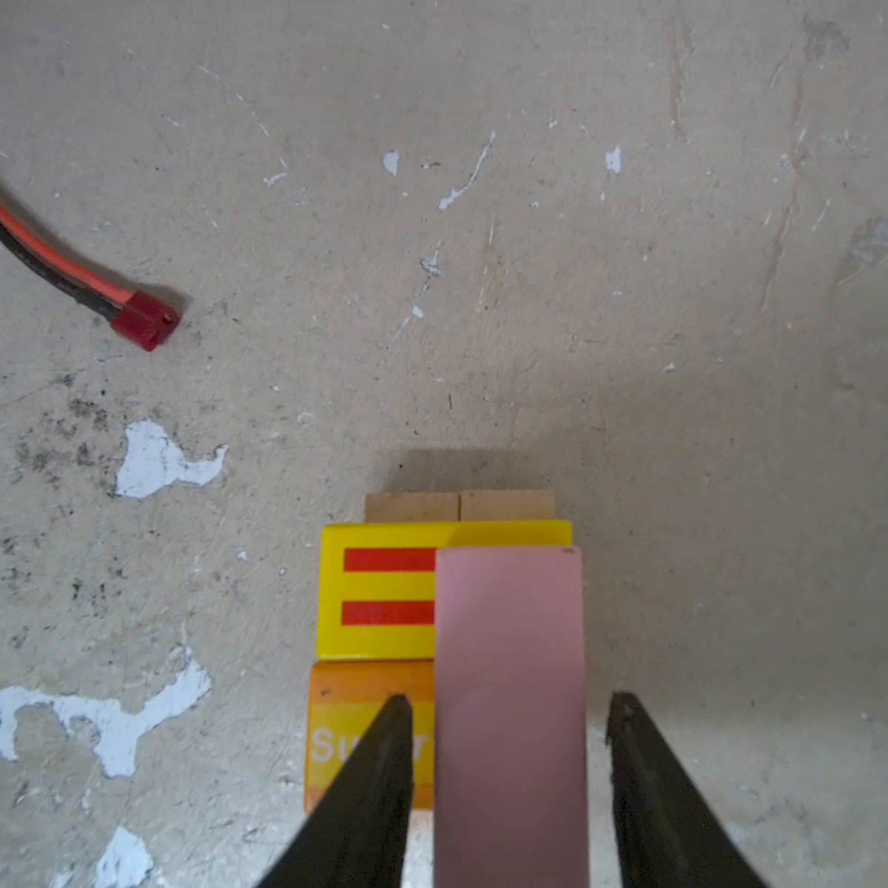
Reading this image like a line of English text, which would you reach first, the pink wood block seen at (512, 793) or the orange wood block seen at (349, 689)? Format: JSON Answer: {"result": "the orange wood block"}
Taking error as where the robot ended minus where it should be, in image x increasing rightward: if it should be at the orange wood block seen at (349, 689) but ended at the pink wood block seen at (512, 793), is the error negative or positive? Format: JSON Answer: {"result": "positive"}
